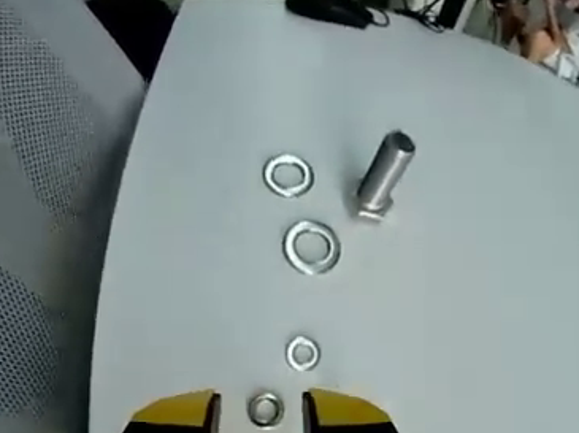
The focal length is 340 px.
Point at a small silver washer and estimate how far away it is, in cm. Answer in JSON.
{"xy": [287, 160], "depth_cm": 23.7}
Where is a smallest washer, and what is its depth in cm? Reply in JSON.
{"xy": [302, 343], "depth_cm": 18.1}
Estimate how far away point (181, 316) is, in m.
0.188
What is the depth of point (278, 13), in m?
0.350
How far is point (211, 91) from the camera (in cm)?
27.3
